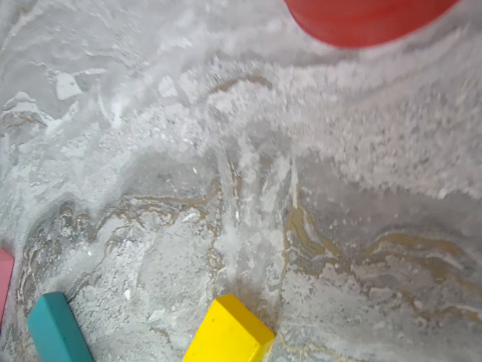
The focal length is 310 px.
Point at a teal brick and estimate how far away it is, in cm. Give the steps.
Pixel: (61, 347)
Opposite edges: (37, 351), (81, 333)
Span in the image = √((81 - 37)² + (351 - 333)²) = 48 px
Physical span ≈ 3.3 cm
Distance = focal length × physical span / span in the image = 310 × 3.3 / 48 = 21.3 cm
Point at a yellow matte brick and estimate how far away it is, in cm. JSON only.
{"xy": [232, 339], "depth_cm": 13.9}
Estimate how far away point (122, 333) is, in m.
0.195
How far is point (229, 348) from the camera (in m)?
0.140
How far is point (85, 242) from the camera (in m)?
0.219
